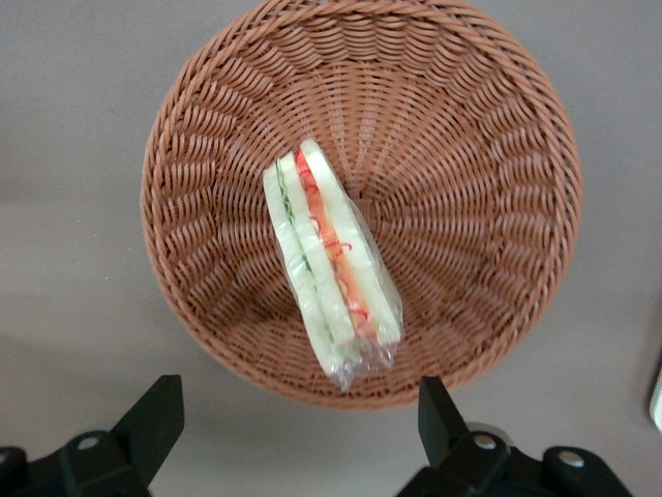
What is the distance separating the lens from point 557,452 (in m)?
0.098

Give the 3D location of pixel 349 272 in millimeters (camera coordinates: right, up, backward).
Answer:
(9, -11, -231)

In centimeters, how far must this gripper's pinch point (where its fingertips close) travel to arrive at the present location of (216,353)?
16.5

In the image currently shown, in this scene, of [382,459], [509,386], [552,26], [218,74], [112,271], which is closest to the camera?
[218,74]

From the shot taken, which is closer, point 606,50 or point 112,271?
point 606,50

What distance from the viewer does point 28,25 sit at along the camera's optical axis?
0.937 ft

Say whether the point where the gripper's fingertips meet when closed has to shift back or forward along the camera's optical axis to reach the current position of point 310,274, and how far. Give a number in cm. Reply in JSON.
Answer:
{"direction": "forward", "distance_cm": 7.7}

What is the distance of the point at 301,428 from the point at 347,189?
0.240m

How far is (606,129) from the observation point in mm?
295

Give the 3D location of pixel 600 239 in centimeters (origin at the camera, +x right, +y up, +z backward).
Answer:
(21.5, 1.2, -32.2)

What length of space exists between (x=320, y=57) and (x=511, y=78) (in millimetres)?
123

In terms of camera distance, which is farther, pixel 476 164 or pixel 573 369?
pixel 573 369

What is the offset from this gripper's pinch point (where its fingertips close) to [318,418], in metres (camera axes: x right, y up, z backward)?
(-0.003, -0.107, -0.223)

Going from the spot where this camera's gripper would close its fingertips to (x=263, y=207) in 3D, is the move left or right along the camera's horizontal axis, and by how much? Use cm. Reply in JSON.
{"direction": "left", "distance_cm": 4.1}

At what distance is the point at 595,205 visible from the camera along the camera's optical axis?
0.313 metres

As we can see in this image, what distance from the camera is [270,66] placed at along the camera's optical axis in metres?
0.264

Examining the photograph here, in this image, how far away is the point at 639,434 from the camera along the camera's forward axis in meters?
0.380

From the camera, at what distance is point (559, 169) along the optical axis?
0.249m

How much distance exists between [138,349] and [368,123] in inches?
11.26

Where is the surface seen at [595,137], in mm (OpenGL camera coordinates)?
(195, 87, -297)

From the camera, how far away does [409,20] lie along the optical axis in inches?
9.21

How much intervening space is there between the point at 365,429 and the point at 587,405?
0.208 meters

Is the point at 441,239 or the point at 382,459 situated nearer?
the point at 441,239

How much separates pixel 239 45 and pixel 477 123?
6.60 inches

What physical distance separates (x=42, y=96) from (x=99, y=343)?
0.694 ft

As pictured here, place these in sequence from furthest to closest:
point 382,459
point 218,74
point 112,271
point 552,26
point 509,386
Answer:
point 382,459
point 509,386
point 112,271
point 552,26
point 218,74

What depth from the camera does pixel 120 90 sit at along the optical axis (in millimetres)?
297
